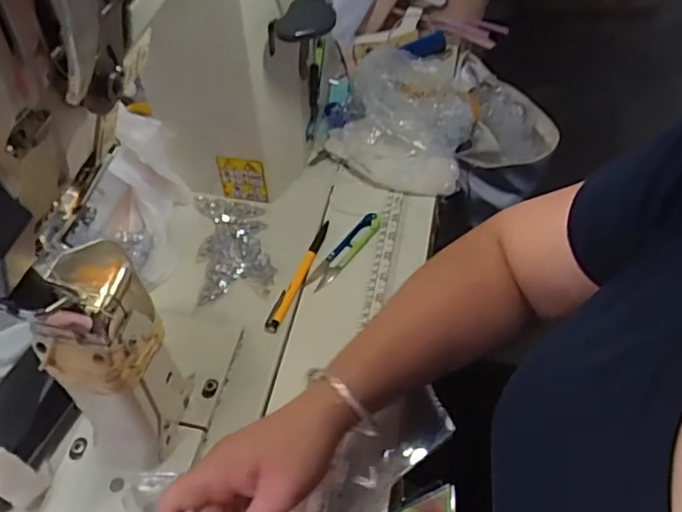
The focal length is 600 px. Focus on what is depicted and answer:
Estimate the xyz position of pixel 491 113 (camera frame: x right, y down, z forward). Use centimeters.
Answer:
(18.5, -17.5, 73.3)

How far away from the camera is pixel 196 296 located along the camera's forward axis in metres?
0.57

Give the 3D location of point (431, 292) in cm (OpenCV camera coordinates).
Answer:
(6.3, 2.6, 41.9)

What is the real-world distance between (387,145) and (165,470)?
0.38 m

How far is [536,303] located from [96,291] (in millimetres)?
294

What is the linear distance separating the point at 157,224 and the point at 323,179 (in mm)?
183

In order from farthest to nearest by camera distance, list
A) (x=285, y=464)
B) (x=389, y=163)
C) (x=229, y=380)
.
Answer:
(x=389, y=163)
(x=229, y=380)
(x=285, y=464)

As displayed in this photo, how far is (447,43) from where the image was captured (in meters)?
0.80

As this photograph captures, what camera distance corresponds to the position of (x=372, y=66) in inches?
24.98

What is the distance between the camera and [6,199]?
0.762 feet

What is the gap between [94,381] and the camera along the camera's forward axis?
37.4cm

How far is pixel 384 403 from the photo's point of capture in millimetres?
422

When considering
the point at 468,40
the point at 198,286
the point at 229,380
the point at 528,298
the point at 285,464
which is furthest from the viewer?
the point at 468,40

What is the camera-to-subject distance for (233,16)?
0.49m

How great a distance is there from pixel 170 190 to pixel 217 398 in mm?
240

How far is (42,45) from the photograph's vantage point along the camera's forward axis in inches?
9.50

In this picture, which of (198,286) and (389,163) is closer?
(198,286)

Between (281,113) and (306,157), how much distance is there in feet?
0.26

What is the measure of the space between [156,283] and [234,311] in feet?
0.27

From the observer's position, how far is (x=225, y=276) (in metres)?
0.57

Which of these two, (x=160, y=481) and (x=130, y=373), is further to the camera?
(x=160, y=481)

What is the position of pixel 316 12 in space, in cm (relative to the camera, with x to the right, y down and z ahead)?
(-2.1, -20.6, 50.7)

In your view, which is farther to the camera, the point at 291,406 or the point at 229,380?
the point at 229,380
